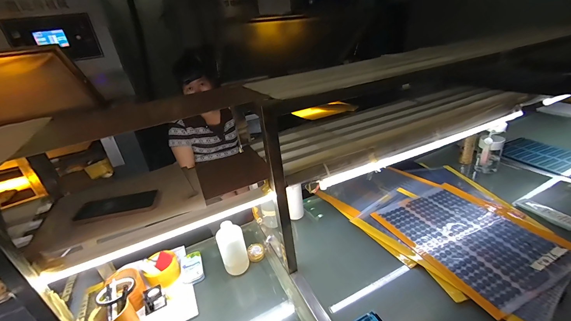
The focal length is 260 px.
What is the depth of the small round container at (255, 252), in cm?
83.4
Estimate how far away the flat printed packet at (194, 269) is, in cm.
81.4
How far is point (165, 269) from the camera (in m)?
0.77
